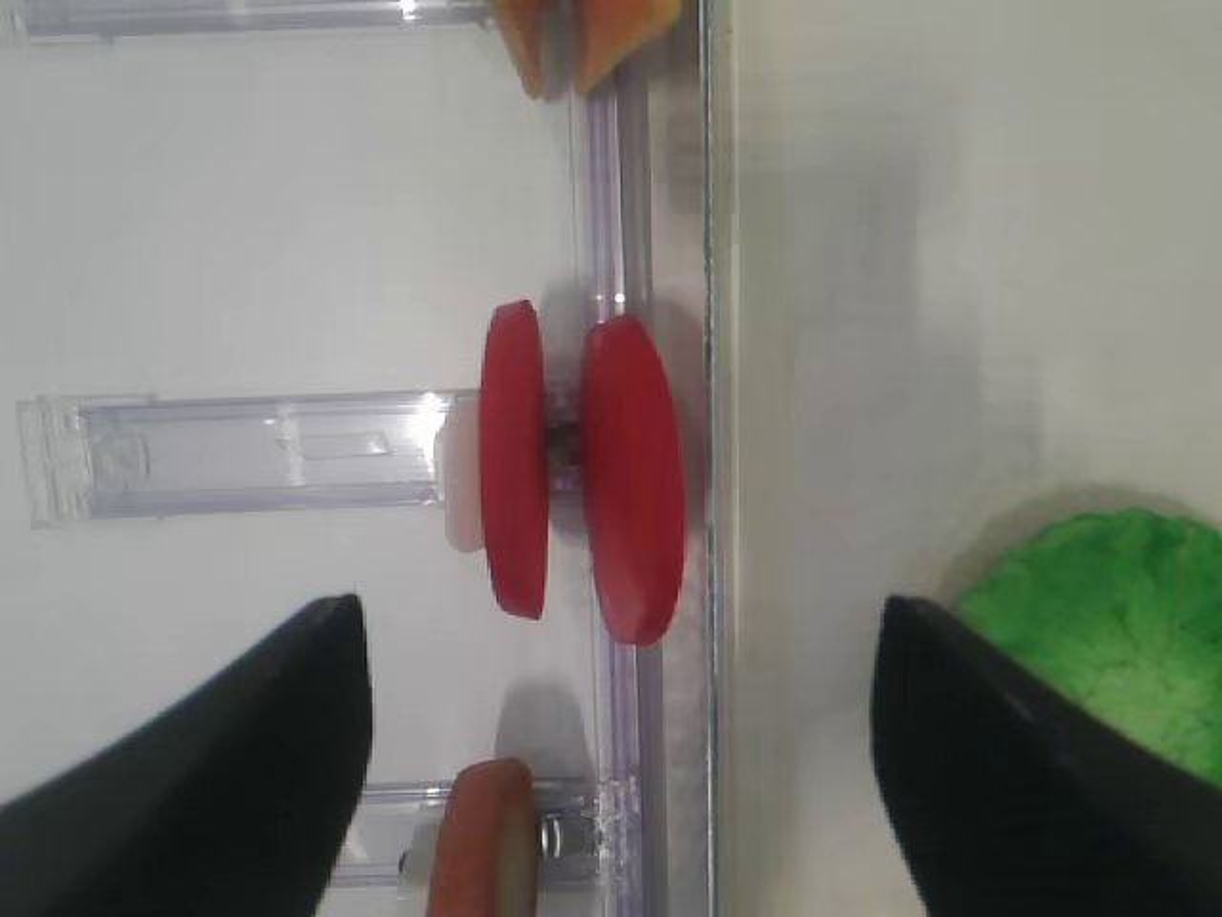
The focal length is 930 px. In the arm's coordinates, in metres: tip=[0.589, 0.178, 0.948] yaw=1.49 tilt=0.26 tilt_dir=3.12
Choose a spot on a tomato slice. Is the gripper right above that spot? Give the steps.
Tomato slice: pixel (631, 428)
Spot straight below the gripper: (620, 494)
Gap right in the image ~ 0.003 m
Gap up in the image ~ 0.015 m
Image right, in the arm's axes = (cos(yaw), sin(yaw)) = (cos(1.49), sin(1.49)) = (0.081, 0.997)
Image up, in the arm's axes = (-sin(yaw), cos(yaw)) = (-0.997, 0.081)
Move = gap right * image right + gap up * image up = 0.003 * (0.081, 0.997) + 0.015 * (-0.997, 0.081) = (-0.015, 0.004) m
New position = tip + move = (0.589, 0.178) + (-0.015, 0.004) = (0.574, 0.182) m
Distance to move = sqrt((-0.015)**2 + 0.004**2) = 0.016 m
Lined up (within 0.02 m)? 0.016 < 0.02, so yes
